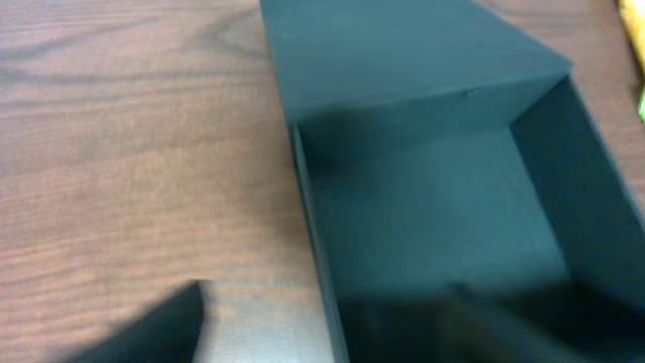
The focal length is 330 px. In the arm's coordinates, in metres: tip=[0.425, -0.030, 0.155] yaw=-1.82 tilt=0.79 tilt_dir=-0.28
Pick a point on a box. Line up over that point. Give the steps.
Box: at (465, 192)
Going straight down, the gripper lands at: (315, 296)
Error right in the picture ≈ 0.125 m
Error up in the picture ≈ 0.083 m
Picture right, in the arm's axes = (cos(yaw), sin(yaw)) = (cos(-1.82), sin(-1.82)) = (-0.247, -0.969)
Picture up, in the arm's axes = (-sin(yaw), cos(yaw)) = (0.969, -0.247)
Move = error right × picture right + error up × picture up = 0.125 × (-0.247, -0.969) + 0.083 × (0.969, -0.247) = (0.050, -0.142) m
New position = tip + move = (0.425, -0.030) + (0.050, -0.142) = (0.475, -0.172) m
Length of the move = √(0.050² + (-0.142)²) = 0.151 m
Lined up before moving (within 0.02 m)? 0.151 ≥ 0.02, so no
